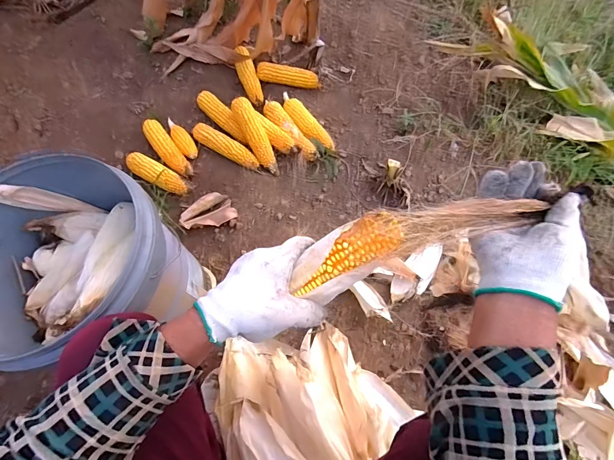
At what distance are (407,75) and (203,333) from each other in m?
1.180

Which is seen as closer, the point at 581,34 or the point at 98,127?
the point at 98,127

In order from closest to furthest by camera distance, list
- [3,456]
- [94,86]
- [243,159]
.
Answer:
1. [3,456]
2. [243,159]
3. [94,86]

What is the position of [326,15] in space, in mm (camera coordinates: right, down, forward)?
(75, -830, 1285)

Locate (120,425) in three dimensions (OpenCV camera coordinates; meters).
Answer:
(-0.164, 0.172, 0.292)

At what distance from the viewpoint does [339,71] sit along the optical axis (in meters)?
1.187

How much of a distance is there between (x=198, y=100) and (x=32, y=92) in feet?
1.938

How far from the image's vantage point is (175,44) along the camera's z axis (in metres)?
1.162

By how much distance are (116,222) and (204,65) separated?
0.760 metres

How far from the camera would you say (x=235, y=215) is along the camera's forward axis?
877mm

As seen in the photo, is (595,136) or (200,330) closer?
(200,330)

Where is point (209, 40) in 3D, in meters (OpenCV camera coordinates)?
(-0.336, -0.655, 1.148)

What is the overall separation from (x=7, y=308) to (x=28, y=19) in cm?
128.5

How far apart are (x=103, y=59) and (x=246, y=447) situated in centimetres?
132.3

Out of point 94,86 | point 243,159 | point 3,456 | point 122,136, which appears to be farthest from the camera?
point 94,86

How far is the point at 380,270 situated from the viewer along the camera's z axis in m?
0.798

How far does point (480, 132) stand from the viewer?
1091 mm

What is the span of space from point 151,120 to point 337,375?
2.862 feet

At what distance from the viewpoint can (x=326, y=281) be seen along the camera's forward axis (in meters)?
0.343

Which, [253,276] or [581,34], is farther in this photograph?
[581,34]

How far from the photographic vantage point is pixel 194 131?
3.205ft

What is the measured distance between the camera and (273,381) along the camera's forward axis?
578 mm

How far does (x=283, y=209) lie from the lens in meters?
0.897
